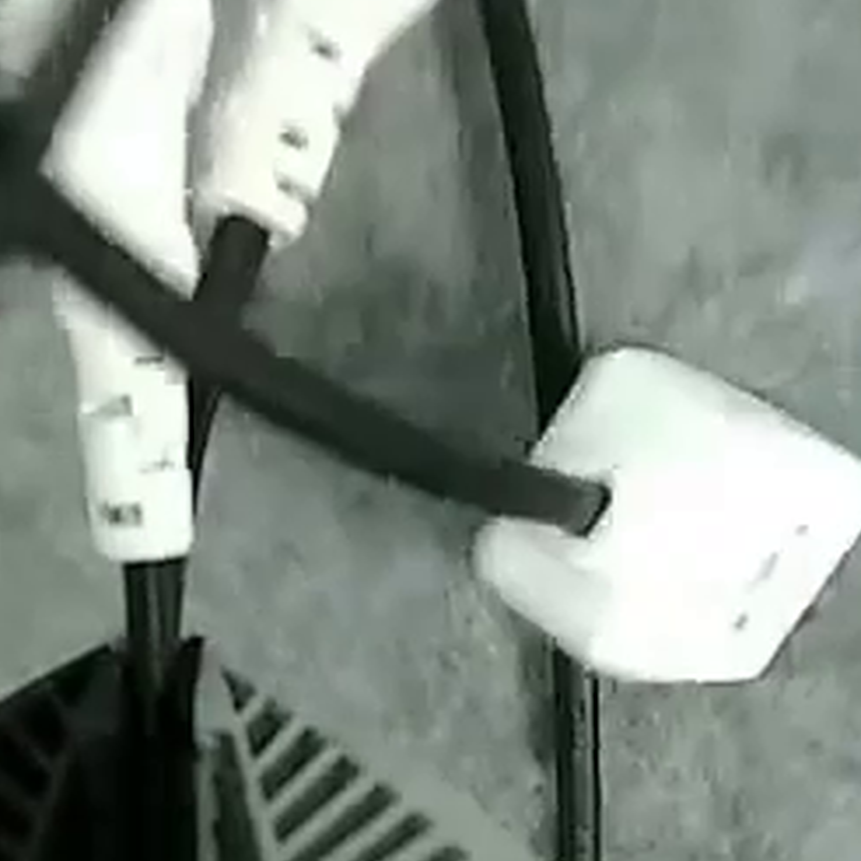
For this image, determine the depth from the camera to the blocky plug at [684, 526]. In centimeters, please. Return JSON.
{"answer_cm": 16.4}

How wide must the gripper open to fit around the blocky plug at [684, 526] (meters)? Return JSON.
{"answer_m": 0.033}

